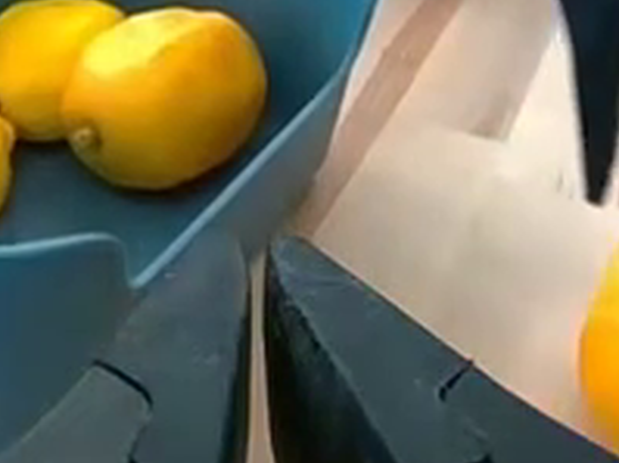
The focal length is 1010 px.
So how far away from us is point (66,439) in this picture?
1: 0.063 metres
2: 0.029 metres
1

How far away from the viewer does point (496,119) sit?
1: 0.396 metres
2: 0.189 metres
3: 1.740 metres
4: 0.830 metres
1

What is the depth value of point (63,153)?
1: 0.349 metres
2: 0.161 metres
1

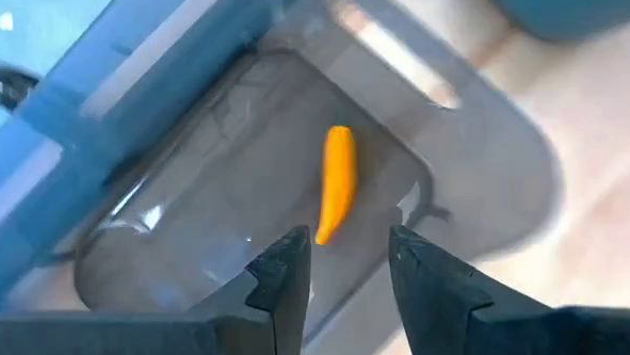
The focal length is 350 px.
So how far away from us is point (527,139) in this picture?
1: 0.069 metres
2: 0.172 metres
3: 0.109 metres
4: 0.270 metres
2

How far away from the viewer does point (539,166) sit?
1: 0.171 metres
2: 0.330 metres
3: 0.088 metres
1

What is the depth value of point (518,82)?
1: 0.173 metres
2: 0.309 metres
1

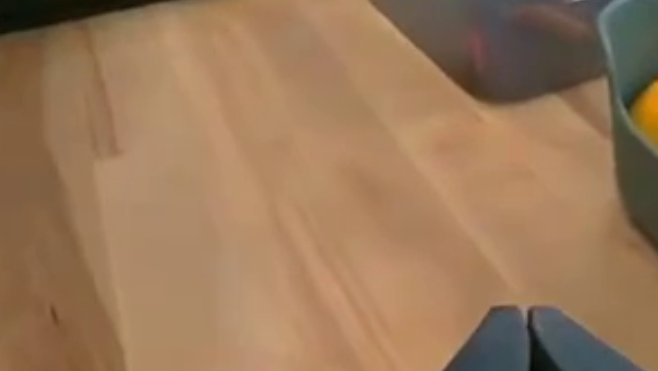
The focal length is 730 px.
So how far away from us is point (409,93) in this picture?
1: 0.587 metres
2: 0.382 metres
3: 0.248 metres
2

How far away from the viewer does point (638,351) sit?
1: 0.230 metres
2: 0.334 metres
1

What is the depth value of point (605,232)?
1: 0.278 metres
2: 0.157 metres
1

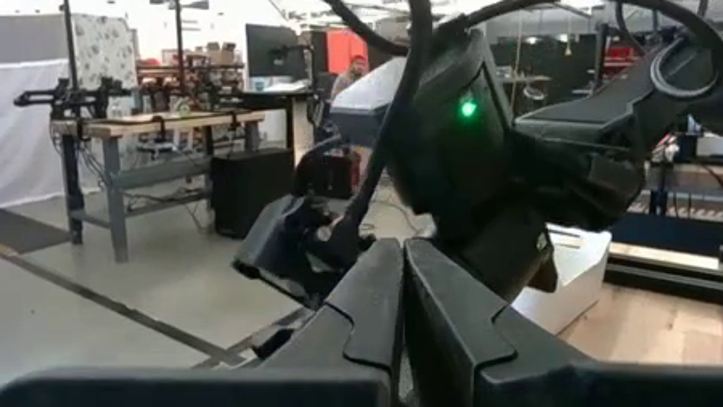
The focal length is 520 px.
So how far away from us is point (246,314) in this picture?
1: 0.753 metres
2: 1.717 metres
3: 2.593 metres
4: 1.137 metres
3

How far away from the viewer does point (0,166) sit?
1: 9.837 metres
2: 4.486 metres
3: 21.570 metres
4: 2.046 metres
2

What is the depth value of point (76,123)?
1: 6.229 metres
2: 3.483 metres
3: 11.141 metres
2

